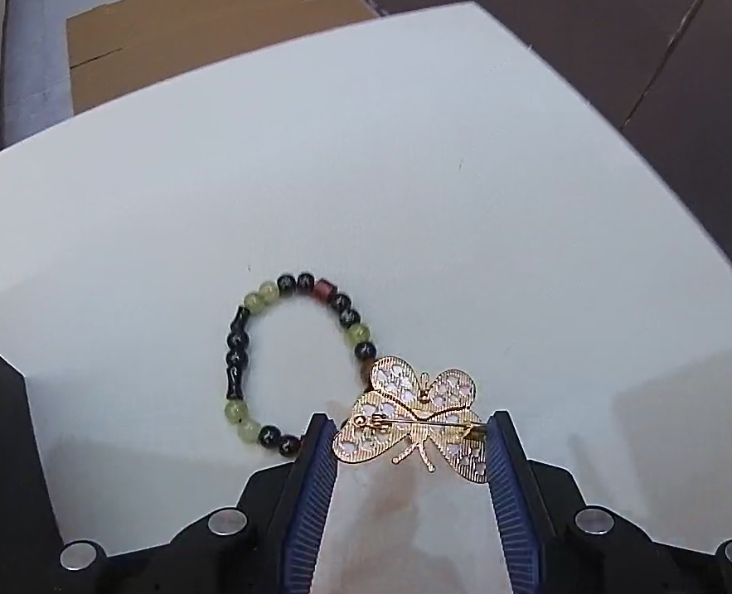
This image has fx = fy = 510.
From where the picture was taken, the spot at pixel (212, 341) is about 0.18 m away.
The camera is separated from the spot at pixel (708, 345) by 0.20 m.
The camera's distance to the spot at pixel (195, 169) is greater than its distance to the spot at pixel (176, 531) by 0.07 m.
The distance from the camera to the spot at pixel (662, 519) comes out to 0.16 m.
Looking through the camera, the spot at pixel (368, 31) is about 0.28 m away.
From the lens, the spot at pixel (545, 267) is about 0.21 m away.
